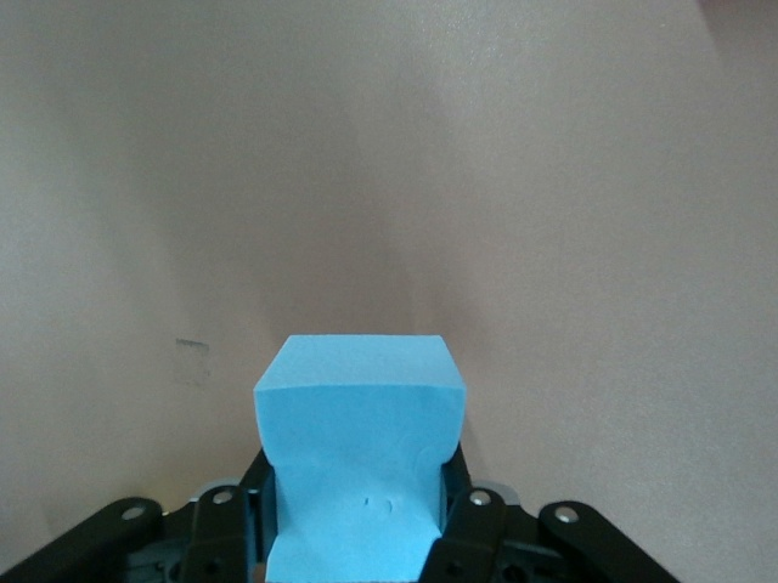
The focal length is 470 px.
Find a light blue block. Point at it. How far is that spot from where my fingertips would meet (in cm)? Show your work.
Where the fingertips would meet: pixel (363, 474), depth ≈ 16.4 cm
Light blue block: pixel (360, 413), depth ≈ 12.8 cm
Forward = object depth - fingertip depth = 12.8 - 16.4 = -3.6 cm
Right of the fingertips ≈ 0.2 cm
Down from the fingertips ≈ -3.0 cm
Total distance = √(forward² + right² + down²) = √((-3.6)² + 0.2² + (-3.0)²) = 4.7 cm
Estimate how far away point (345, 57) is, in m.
0.226
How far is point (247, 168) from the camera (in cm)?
23.9
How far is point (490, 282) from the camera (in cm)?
21.9
